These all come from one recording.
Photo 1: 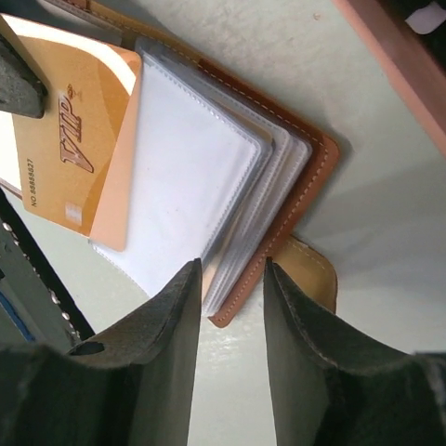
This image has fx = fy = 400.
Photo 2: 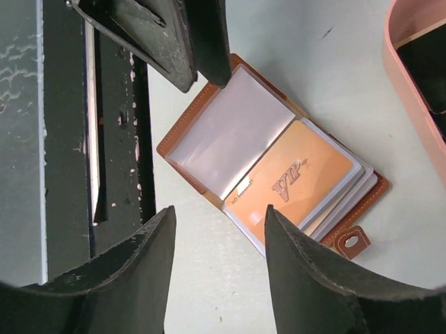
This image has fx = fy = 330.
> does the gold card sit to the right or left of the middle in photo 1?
Left.
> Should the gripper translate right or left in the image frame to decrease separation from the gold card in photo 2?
Right.
